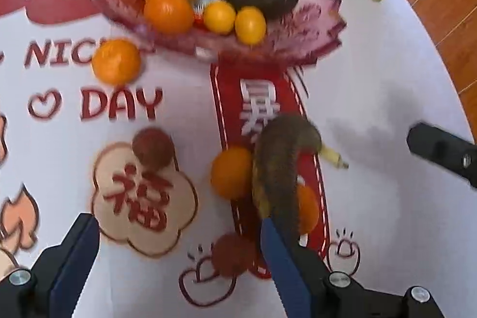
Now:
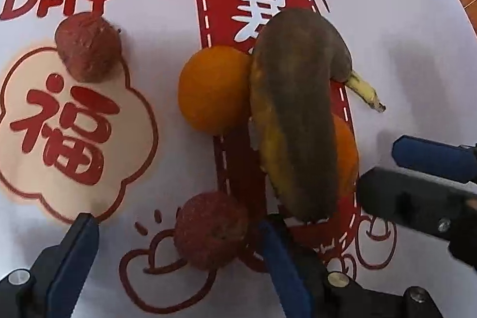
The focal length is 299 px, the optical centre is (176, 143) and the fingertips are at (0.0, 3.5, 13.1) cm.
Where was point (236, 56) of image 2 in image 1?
[243, 155]
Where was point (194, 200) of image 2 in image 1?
[221, 238]
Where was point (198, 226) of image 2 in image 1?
[224, 252]
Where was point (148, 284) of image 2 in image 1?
[196, 289]
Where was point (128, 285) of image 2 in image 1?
[184, 290]
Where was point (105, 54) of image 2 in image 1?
[166, 154]
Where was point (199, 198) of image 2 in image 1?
[224, 236]
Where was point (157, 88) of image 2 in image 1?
[195, 169]
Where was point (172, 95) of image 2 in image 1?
[205, 176]
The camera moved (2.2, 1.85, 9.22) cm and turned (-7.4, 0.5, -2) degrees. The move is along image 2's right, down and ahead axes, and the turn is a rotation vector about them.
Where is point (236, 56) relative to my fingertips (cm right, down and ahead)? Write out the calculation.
In image 1: (243, 155)
Lens distortion: small
Corrected for the turn = (243, 155) rotated by (7.4, -0.5, 2) degrees = (241, 119)
Shift in y = 119 - 56 = 63 px
Pixels from centre = 119 - 143 = -24 px
Depth = (focal length · move down - pixels from centre · move ahead) / shift = (299 · 1.85 - (-24) · 9.22) / 63 = (553.15 - (-221.28)) / 63 = 774.43 / 63 = 12.3 cm
Right of the camera ≈ 2.6 cm
Down from the camera ≈ -3.8 cm
Offset = (right, down, depth) - fingertips = (2.6, -3.8, 12.3) - (0.0, 3.5, 13.1) = (2.6, -7.3, -0.8) cm
Between the fingers? no
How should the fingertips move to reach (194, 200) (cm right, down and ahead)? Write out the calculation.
In image 1: (221, 238)
Lens distortion: too large to triangulate
Depth by eye ≈ 12.0 cm
Right of the camera = (x - centre x) · depth / focal length = (194 - 176) · 12.0 / 299 = 0.7 cm
Down from the camera = (y - centre y) · depth / focal length = (200 - 143) · 12.0 / 299 = 2.3 cm
Offset = (right, down, depth) - fingertips = (0.7, 2.3, 12.0) - (0.0, 3.5, 13.1) = (0.7, -1.2, -1.1) cm
Between the fingers? maybe
